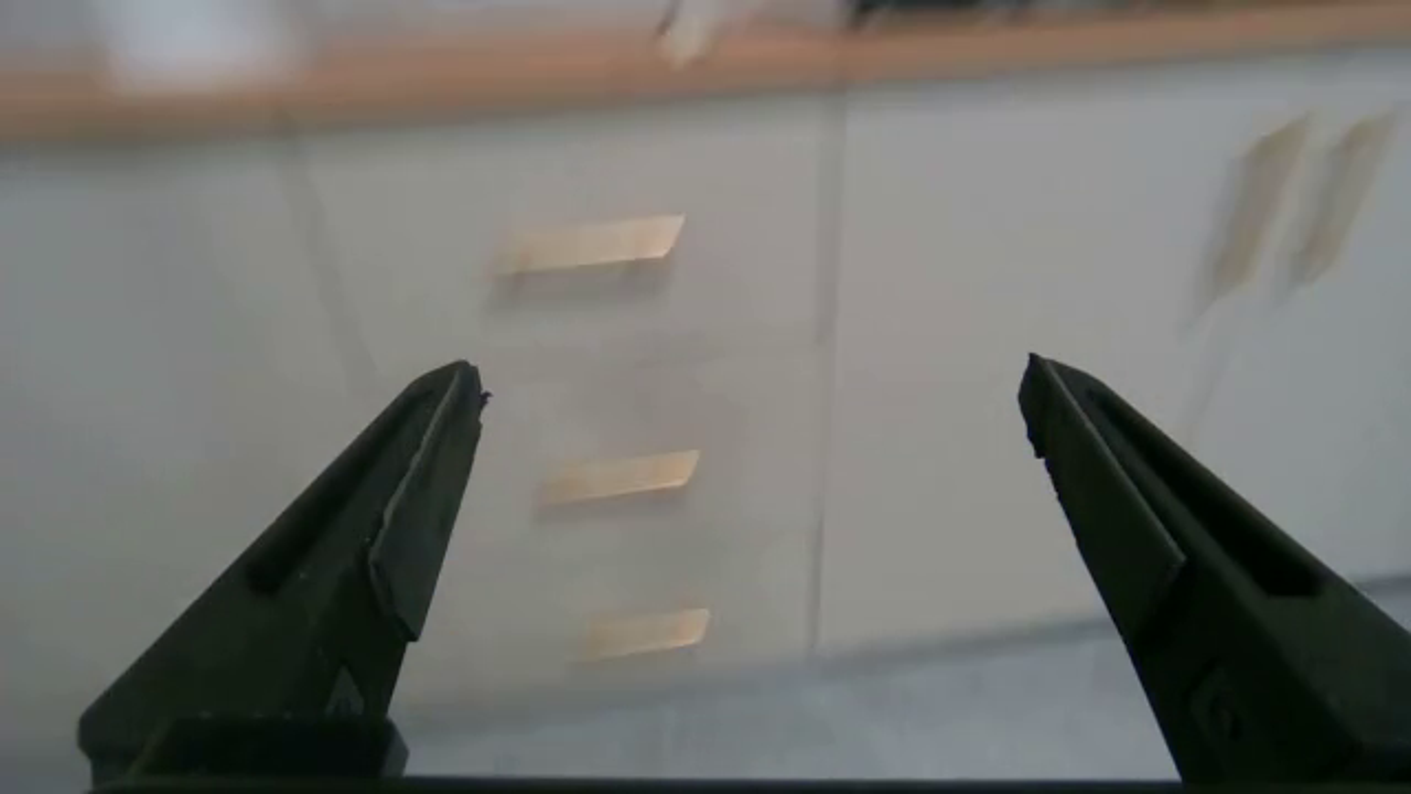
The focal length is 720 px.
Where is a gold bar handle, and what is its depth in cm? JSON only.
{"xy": [589, 481], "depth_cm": 68.6}
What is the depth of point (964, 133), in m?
0.556
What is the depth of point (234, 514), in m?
0.656
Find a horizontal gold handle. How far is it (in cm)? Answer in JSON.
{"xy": [640, 636], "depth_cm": 82.6}
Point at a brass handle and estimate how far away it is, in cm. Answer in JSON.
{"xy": [1271, 162], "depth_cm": 58.8}
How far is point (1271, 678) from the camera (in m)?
0.070
